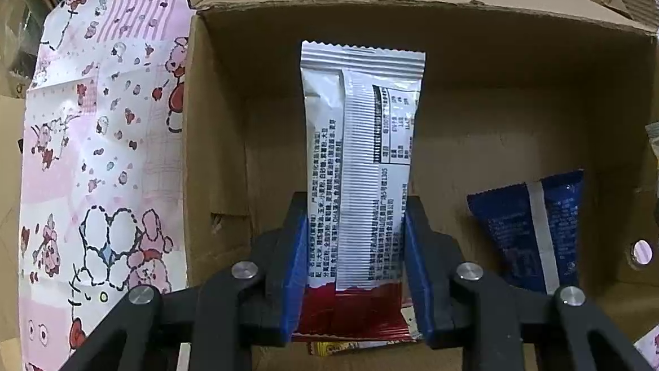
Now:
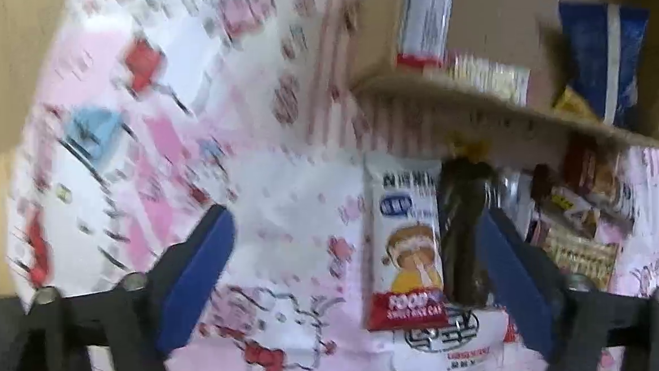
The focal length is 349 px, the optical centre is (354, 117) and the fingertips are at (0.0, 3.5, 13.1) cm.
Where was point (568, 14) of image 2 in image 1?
[481, 207]
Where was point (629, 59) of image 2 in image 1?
[566, 236]
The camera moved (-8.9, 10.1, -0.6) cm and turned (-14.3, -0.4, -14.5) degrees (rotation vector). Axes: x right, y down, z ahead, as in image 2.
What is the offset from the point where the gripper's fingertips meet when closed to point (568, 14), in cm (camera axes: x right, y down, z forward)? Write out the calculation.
Same point in image 1: (481, 207)
Lens distortion: too large to triangulate
Depth by eye ≈ 21.9 cm
Right of the camera ≈ 16.1 cm
Down from the camera ≈ -7.7 cm
From the fingertips = (right, down, depth) - fingertips = (16.1, -7.7, 21.9) - (0.0, 3.5, 13.1) = (16.1, -11.2, 8.8) cm
Between the fingers? no
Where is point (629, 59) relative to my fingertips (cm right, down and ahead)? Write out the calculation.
Same point in image 1: (566, 236)
Lens distortion: too large to triangulate
Depth by eye ≈ 19.6 cm
Right of the camera ≈ 20.3 cm
Down from the camera ≈ -4.2 cm
From the fingertips = (right, down, depth) - fingertips = (20.3, -4.2, 19.6) - (0.0, 3.5, 13.1) = (20.3, -7.7, 6.5) cm
Between the fingers? no
